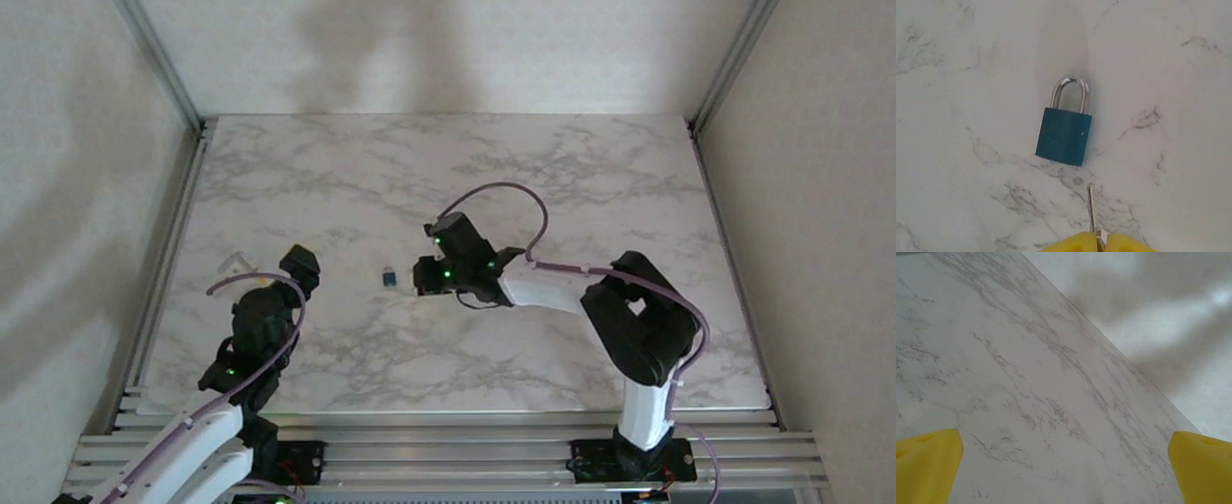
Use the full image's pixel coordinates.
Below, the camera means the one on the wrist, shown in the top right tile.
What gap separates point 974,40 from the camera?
0.216 meters

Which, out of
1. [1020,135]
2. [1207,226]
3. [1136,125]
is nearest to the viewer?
[1207,226]

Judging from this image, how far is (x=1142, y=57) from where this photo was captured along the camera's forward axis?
5.78 inches

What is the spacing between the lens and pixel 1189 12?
136mm

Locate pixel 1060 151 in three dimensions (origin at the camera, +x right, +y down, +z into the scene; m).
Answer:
(-0.001, 0.012, 0.154)

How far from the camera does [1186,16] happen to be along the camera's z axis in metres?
0.137

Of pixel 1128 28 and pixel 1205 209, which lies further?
pixel 1128 28

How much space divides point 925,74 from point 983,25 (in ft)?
0.203

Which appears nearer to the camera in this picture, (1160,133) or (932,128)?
(1160,133)

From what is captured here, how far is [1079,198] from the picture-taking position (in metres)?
0.158

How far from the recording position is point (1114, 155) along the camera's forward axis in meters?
0.150

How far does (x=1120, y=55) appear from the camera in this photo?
6.04 inches

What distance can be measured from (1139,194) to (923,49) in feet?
0.621

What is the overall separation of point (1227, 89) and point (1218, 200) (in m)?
0.043

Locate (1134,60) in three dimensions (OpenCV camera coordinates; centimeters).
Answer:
(3.2, -3.0, 14.9)

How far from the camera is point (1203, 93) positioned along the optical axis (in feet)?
0.424

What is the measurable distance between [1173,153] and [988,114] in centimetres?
11.2
